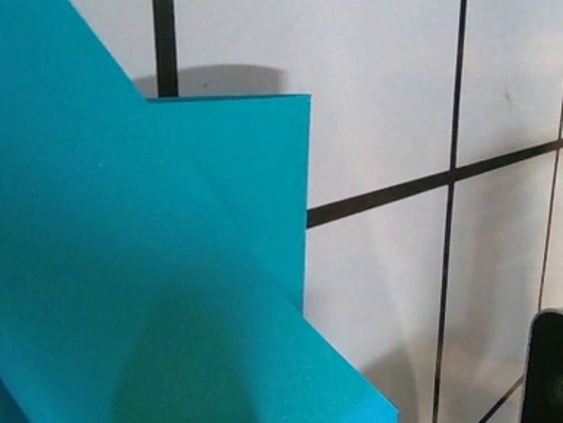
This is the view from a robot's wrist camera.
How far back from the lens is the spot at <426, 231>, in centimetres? Roughly 15.9 cm from the viewpoint.
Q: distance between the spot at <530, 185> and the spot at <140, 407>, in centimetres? Looks like 19.1 cm.
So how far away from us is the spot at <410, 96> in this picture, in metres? Its depth is about 0.143 m.
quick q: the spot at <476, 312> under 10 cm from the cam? No.
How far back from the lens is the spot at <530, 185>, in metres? About 0.222 m.
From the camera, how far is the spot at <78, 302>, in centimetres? About 6.4 cm.
